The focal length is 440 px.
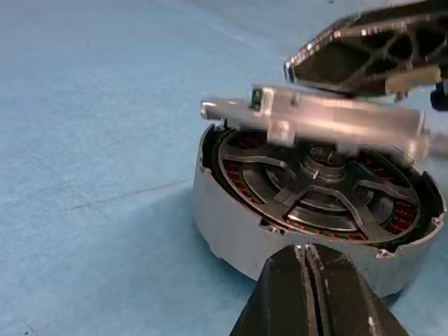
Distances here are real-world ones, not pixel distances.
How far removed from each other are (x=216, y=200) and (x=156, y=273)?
0.110ft

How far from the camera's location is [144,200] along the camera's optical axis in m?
0.18

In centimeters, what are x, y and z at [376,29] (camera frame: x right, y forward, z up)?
(4.6, 13.1, 4.2)

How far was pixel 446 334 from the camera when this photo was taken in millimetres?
142

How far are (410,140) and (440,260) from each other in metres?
0.09

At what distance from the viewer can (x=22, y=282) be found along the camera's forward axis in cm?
13.4

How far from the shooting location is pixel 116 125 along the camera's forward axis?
0.23 m

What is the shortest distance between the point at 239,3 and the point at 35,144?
1.233 feet

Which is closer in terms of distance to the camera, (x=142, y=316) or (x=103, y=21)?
(x=142, y=316)

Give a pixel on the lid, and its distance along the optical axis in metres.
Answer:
(334,129), 0.128 metres

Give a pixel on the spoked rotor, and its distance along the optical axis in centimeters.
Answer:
(319,176), 15.1 centimeters

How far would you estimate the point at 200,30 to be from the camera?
16.16 inches

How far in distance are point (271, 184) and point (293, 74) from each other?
0.119ft

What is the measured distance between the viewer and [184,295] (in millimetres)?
139

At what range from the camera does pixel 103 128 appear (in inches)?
8.86

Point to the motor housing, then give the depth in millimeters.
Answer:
(239,224), 129 millimeters

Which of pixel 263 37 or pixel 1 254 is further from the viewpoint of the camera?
pixel 263 37

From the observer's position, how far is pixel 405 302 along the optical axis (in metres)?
0.15

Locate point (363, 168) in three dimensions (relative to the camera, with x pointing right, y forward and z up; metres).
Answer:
(0.053, 0.161, 0.000)

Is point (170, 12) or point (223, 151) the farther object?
point (170, 12)
